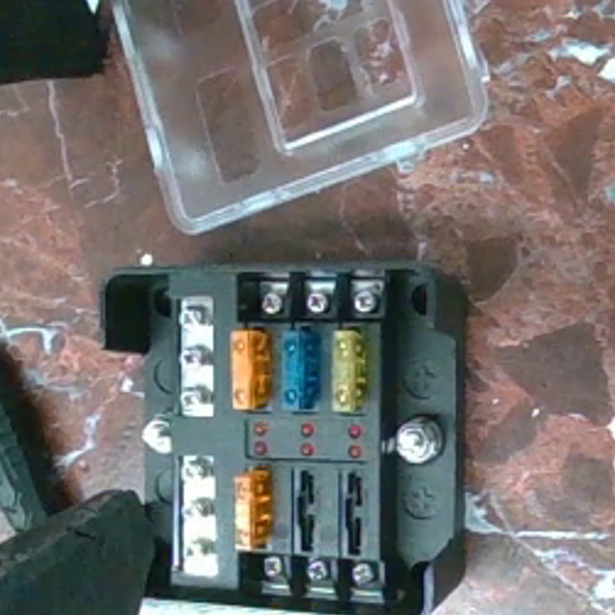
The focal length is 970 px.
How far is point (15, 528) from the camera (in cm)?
27.3
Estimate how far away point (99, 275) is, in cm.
27.7
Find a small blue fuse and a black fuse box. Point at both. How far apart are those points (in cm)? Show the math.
Small blue fuse: at (300, 349), depth ≈ 22.6 cm
Black fuse box: at (300, 437), depth ≈ 23.5 cm
Difference across the image ≈ 2.1 cm
Depth difference = 23.5 - 22.6 = 0.9 cm
Total distance = √(difference across the image² + depth difference²) = √(2.1² + 0.9²) = 2.3 cm
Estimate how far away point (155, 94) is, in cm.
24.6
